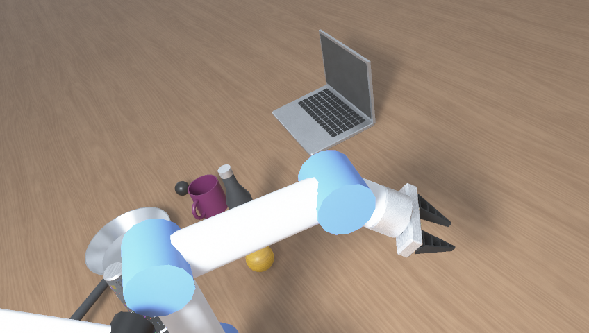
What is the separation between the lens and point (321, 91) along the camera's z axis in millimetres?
1809

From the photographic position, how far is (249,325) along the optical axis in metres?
1.164

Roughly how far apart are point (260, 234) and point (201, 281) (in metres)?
0.577

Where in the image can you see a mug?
(208, 200)

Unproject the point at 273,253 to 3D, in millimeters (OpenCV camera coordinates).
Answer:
(-49, 201, 1268)

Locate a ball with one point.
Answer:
(181, 188)

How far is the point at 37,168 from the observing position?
1.991 m

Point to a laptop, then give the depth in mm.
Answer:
(333, 100), 1741 mm

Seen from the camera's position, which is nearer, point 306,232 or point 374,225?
point 374,225

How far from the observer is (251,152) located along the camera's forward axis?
1673 mm

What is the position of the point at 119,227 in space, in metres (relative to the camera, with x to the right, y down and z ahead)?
(-0.488, 0.169, 1.531)

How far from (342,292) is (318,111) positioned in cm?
70.9

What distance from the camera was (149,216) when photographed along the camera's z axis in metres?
1.527

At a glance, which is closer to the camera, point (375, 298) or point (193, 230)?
point (193, 230)

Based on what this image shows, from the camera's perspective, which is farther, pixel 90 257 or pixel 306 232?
pixel 90 257

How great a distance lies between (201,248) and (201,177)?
0.756 metres

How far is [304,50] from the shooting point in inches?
82.94

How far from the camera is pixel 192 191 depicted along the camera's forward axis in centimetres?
149.0

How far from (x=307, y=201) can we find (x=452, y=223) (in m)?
0.535

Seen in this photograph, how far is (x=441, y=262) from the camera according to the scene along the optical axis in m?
1.147
